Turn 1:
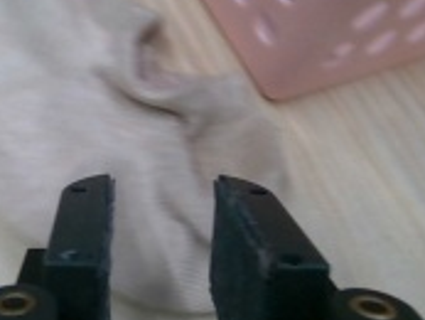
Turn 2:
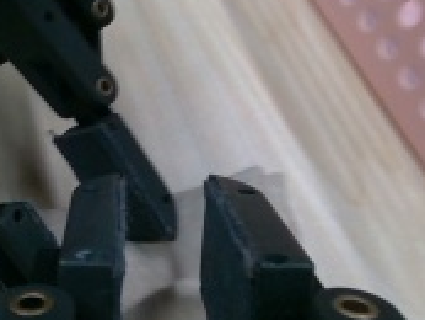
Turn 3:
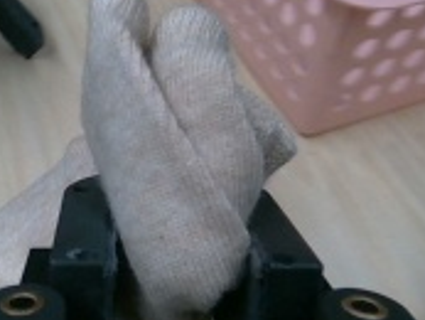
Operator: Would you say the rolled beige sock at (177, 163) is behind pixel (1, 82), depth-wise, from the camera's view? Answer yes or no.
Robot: No.
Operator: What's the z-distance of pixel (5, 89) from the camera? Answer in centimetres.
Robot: 27.5 centimetres.
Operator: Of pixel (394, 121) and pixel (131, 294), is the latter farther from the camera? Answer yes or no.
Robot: No.
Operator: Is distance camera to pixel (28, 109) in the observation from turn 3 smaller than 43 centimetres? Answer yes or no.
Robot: Yes.
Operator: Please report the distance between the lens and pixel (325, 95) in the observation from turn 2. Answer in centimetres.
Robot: 23.0 centimetres.
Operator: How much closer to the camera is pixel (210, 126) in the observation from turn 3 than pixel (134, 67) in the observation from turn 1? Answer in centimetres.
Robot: 8.1 centimetres.
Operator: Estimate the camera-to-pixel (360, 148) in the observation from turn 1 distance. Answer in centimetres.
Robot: 17.1 centimetres.
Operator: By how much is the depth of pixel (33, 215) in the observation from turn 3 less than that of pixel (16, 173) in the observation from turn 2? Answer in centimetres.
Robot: 6.7 centimetres.
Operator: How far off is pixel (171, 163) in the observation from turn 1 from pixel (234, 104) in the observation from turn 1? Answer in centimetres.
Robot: 3.0 centimetres.
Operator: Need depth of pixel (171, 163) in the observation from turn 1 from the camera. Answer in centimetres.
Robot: 15.2 centimetres.
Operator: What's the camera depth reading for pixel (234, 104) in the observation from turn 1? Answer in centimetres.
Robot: 16.7 centimetres.
